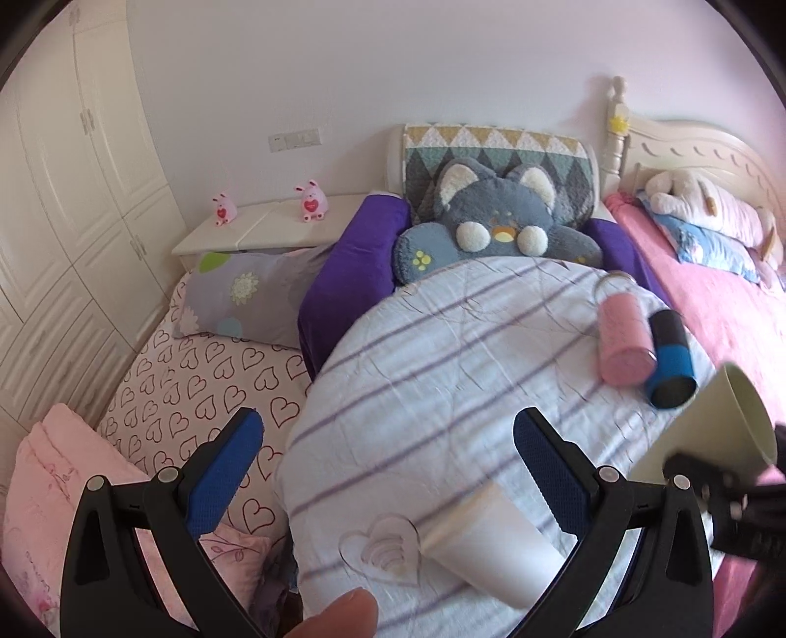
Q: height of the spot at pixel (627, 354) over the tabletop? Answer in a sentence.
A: It's 5.0 centimeters up.
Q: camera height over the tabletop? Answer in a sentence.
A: The camera is at 25.9 centimeters.
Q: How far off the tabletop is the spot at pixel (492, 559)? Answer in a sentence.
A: Its height is 5.5 centimeters.
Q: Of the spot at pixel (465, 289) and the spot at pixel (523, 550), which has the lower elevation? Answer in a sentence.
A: It's the spot at pixel (465, 289).
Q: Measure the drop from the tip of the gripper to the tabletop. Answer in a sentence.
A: The drop is 14.1 centimeters.
